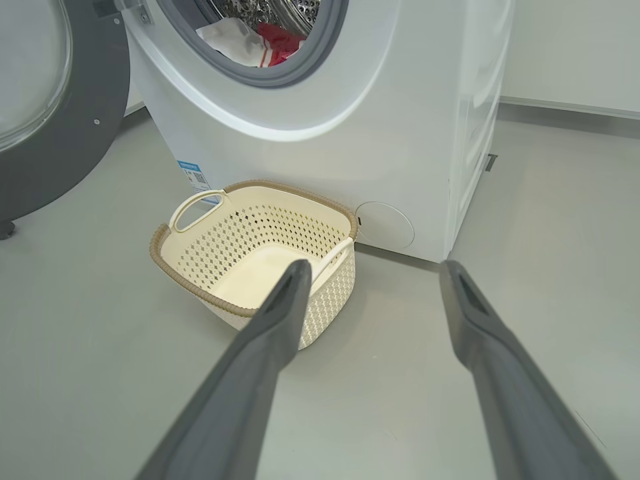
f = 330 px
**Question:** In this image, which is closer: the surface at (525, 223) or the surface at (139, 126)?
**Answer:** the surface at (525, 223)

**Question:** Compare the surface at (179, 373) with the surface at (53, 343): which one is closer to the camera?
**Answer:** the surface at (179, 373)

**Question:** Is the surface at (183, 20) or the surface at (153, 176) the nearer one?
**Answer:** the surface at (183, 20)

